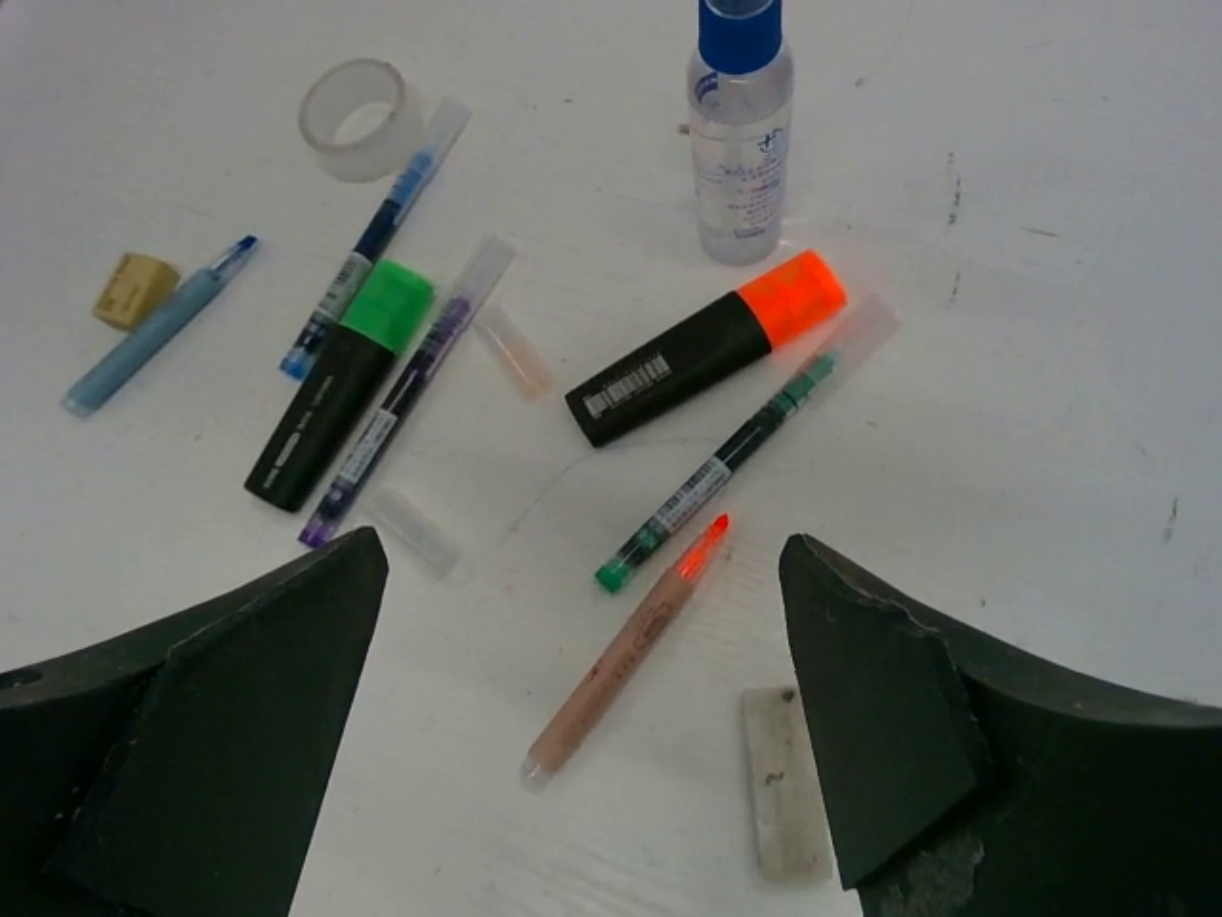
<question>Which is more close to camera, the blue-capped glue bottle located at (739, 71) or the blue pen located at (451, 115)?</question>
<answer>The blue-capped glue bottle.</answer>
